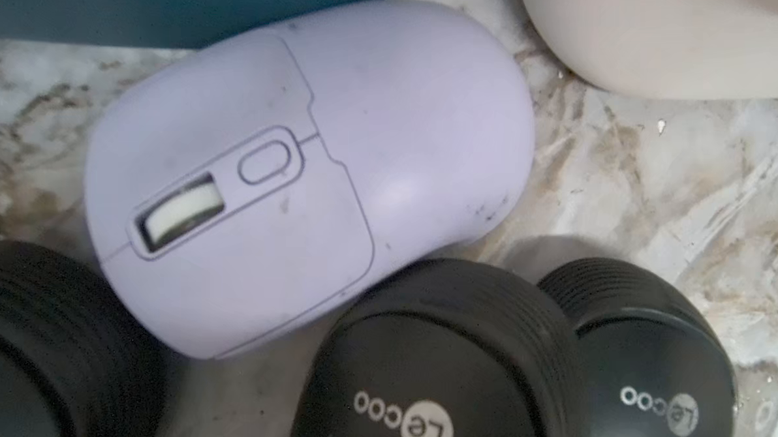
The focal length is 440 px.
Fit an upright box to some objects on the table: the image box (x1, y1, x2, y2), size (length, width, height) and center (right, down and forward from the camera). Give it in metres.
1. lavender computer mouse: [85, 0, 535, 358]; [0.098, 0.051, 0.038]; [-0.012, -0.009, 0.103] m

